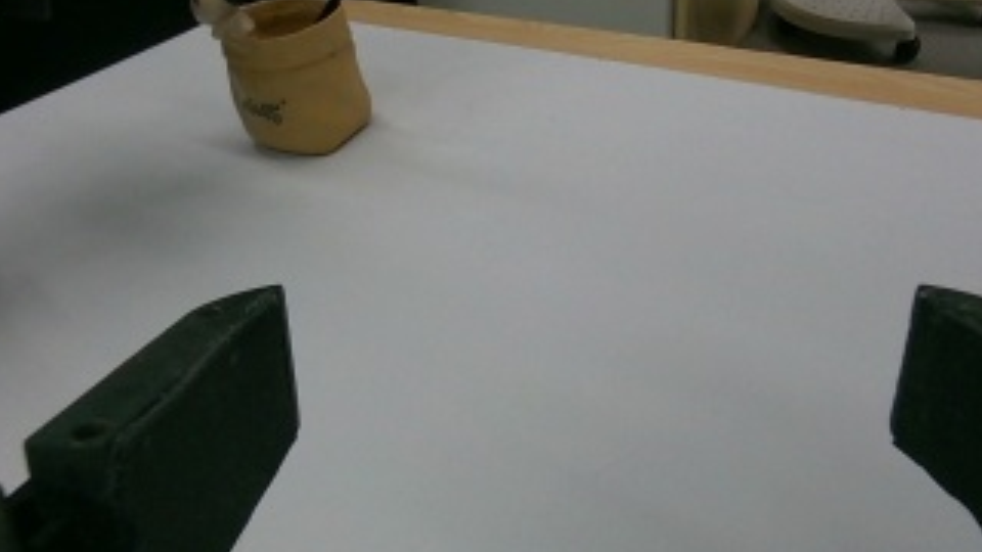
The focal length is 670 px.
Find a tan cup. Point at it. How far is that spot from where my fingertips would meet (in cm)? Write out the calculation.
Where the fingertips would meet: at (586, 307), depth ≈ 11.2 cm
Tan cup: at (302, 96), depth ≈ 39.1 cm
Ahead = object depth − fingertip depth = 39.1 − 11.2 = 27.9 cm
Right of the fingertips ≈ -14.4 cm
Down from the fingertips ≈ -10.7 cm
Distance = √(ahead² + right² + down²) = √(27.9² + (-14.4)² + (-10.7)²) = 33.2 cm
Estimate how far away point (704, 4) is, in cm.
157.2
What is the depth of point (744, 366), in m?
0.257
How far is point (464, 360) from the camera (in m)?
0.274
